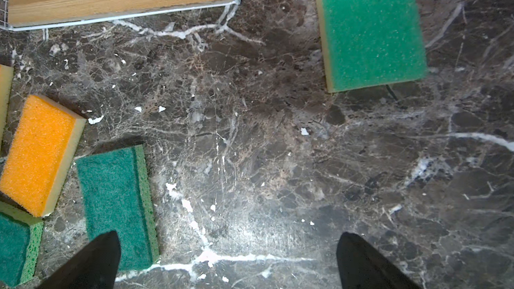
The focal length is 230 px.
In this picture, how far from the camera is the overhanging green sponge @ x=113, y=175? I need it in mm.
238 millimetres
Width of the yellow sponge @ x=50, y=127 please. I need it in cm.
7.4 centimetres
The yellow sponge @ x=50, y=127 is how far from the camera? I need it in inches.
10.2 inches
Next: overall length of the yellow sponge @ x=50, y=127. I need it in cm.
12.0 centimetres
